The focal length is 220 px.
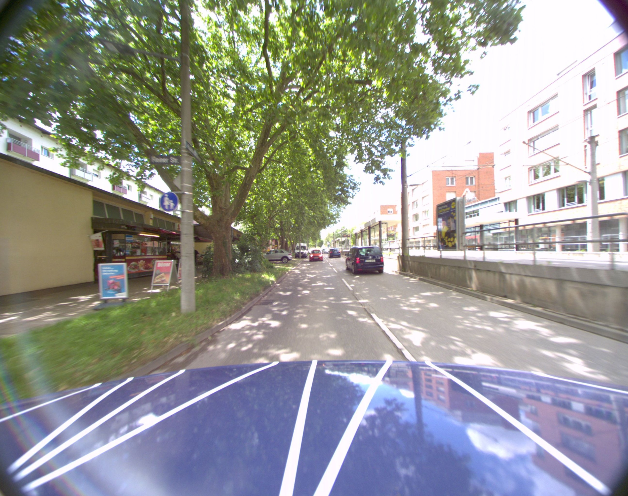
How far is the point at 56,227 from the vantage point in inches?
312

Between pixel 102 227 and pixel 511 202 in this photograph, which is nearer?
pixel 102 227

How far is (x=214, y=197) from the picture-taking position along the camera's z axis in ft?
28.9

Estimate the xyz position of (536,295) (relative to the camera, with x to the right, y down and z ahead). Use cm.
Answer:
(476, 97, 474)

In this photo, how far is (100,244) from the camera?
9220 mm

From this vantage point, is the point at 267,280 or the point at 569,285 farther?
the point at 267,280

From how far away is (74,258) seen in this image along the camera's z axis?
8612 millimetres

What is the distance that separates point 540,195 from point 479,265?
70.9 feet

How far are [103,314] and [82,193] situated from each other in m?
7.11

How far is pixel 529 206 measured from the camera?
72.8 feet

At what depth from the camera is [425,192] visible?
42.6 m

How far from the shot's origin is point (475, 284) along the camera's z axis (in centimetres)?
659

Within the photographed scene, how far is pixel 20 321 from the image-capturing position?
532 centimetres

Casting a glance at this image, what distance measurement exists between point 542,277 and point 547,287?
0.21 metres

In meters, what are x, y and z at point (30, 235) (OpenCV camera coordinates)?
(-9.17, -0.49, 7.11)

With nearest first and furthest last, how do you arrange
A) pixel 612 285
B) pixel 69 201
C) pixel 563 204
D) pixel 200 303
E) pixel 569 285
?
1. pixel 612 285
2. pixel 569 285
3. pixel 200 303
4. pixel 69 201
5. pixel 563 204

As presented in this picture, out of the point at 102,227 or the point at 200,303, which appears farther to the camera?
the point at 102,227

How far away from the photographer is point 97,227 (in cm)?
930

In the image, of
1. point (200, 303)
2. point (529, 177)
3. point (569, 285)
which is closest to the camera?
point (569, 285)

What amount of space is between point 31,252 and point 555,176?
33.5 metres

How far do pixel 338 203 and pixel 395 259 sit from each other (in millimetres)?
4915

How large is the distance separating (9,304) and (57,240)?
7.92ft

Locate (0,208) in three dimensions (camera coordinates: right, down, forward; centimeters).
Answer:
(-903, -120, 633)
